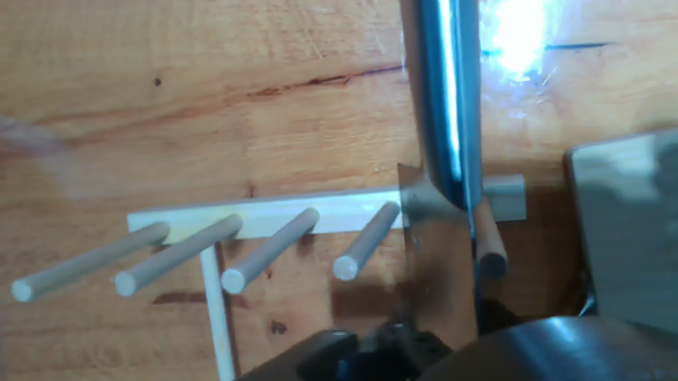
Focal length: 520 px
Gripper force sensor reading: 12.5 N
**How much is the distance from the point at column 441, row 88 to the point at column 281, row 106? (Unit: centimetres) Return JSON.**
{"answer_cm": 14.1}

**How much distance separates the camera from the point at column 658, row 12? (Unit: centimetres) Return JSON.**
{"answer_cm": 23.4}

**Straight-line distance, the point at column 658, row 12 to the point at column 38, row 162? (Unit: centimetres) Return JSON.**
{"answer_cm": 34.5}

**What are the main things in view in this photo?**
wooden surface, pegged rack, metal tool, pale panel

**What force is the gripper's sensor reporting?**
12.5 N

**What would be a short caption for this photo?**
Wrist-camera view of a pegged wooden rack

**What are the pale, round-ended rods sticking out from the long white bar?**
wooden pegs

